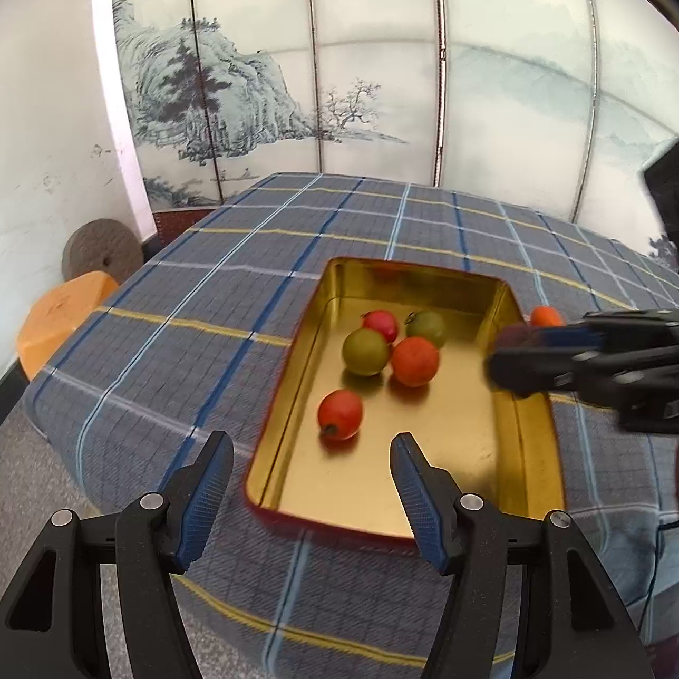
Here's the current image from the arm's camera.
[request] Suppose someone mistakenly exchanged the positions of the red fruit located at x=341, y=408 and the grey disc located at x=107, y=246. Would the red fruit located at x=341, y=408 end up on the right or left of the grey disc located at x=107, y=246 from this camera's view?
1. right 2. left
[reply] 2. left
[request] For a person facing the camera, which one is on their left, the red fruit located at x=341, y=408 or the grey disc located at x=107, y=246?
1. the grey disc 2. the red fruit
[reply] 2. the red fruit
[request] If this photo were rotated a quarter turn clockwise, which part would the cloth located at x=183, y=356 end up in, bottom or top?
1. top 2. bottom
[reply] 1. top
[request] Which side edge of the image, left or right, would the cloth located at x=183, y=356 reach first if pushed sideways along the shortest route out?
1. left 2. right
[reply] 1. left
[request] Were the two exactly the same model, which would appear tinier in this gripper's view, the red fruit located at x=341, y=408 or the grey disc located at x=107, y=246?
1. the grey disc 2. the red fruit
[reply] 1. the grey disc
